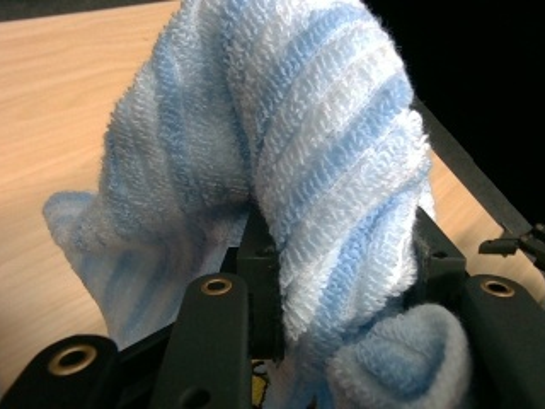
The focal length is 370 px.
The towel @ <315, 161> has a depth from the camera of eight centimetres.
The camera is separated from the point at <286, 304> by eight centimetres.
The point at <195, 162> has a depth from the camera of nine centimetres.
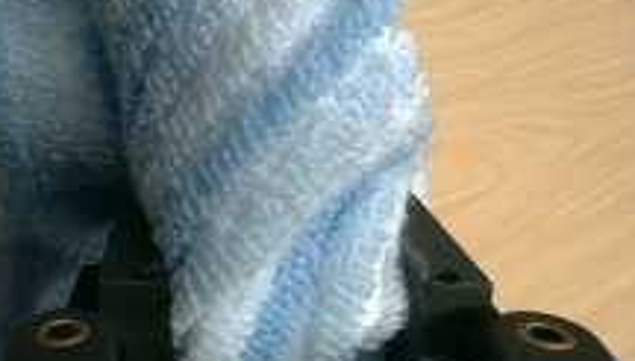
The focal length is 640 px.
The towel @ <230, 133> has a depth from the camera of eight centimetres.
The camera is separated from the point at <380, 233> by eight centimetres.
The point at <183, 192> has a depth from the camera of eight centimetres.
